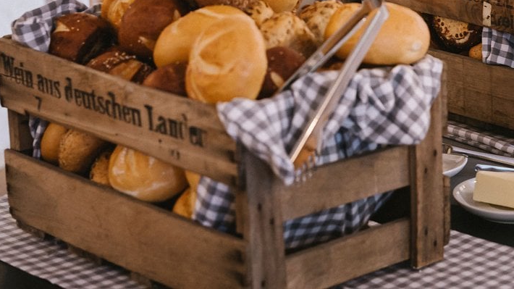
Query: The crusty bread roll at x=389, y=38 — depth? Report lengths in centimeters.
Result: 157.8 cm
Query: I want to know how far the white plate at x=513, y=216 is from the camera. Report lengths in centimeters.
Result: 170.7 cm
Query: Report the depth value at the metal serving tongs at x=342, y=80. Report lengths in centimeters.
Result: 151.6 cm
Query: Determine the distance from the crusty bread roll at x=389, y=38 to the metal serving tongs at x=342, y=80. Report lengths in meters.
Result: 0.086 m
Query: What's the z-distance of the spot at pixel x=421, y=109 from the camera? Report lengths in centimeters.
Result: 156.7 cm
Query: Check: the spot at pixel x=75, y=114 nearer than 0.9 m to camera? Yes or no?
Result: no
